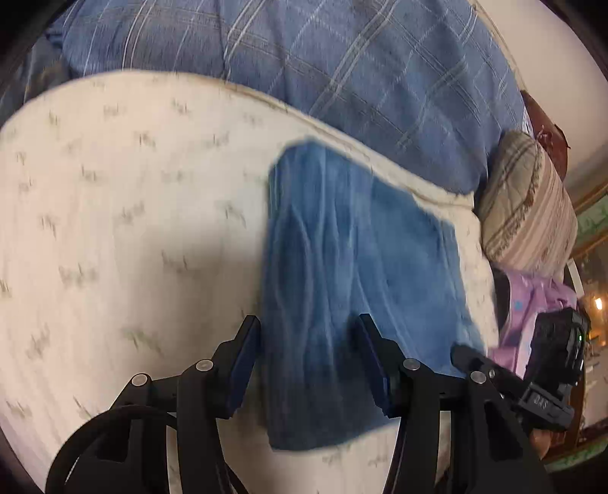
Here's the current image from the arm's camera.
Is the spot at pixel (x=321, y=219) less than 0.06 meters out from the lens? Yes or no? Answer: No
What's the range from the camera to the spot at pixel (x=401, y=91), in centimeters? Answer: Somewhere near 26.9 centimeters.
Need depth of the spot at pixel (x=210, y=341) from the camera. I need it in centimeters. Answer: Estimated at 12.0 centimeters.
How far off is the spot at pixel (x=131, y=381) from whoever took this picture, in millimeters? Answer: Roughly 61 millimeters.
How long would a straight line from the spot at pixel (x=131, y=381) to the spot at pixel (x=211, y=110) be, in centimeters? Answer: Looks like 23.0 centimeters.
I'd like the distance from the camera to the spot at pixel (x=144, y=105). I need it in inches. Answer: Maybe 5.6 inches.
